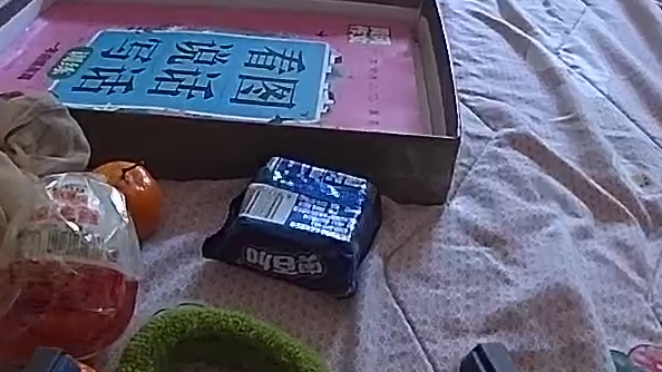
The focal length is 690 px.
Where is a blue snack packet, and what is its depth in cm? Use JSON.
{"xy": [303, 226], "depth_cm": 27.7}
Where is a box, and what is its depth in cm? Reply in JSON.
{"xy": [408, 106], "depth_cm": 40.0}
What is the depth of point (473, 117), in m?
0.400
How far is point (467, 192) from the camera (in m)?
0.341
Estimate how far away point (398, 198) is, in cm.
33.5
